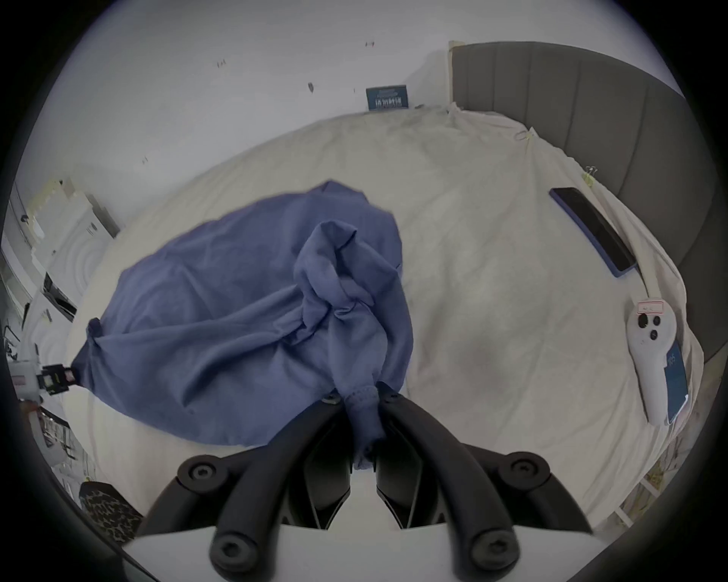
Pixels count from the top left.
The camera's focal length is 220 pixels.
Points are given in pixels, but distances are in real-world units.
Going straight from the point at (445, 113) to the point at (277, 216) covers 65.7 cm.
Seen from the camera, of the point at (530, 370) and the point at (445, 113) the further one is the point at (445, 113).
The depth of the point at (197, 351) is 15.8 cm.
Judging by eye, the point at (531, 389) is 11.7 cm from the camera.
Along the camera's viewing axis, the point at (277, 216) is 23.5 cm out.
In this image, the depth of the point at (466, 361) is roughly 14.1 cm.
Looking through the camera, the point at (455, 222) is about 21.1 cm away.
